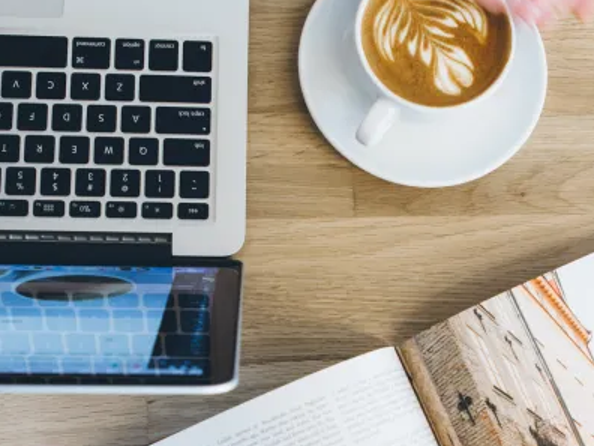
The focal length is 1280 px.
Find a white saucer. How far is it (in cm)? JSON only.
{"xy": [411, 134], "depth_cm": 71.0}
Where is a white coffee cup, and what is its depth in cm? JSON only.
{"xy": [393, 101], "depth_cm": 67.7}
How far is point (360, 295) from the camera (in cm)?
72.5
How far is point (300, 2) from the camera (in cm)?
73.3
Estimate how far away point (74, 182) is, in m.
0.68
